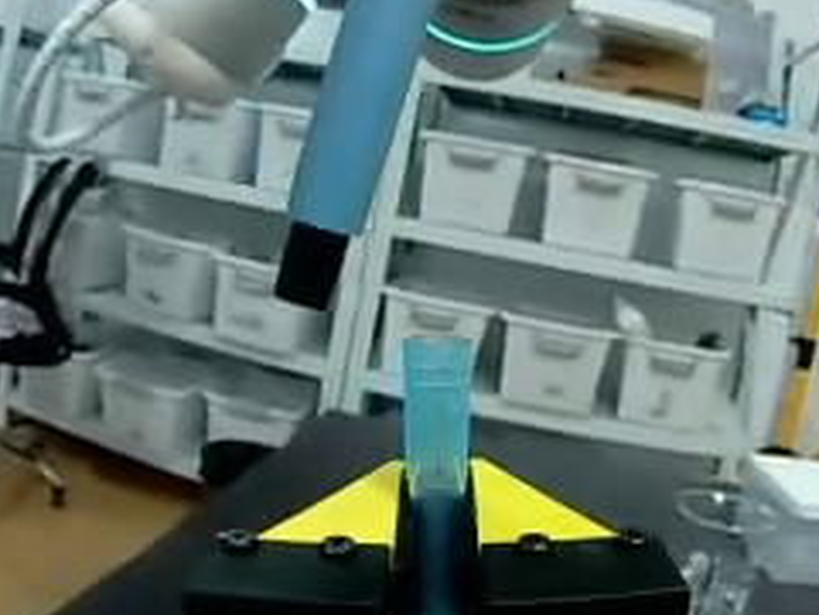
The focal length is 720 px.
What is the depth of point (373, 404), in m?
2.005
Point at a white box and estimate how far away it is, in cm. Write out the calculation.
Pixel: (598, 203)
Edge pixels: (546, 197), (640, 216)
Apparent size = √((640 - 546)² + (216 - 197)²) = 96 px
True size ≈ 24.9 cm
Distance = focal length · true size / apparent size = 720 · 24.9 / 96 = 186.8 cm
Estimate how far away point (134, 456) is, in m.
1.944
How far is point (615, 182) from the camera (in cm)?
180.8
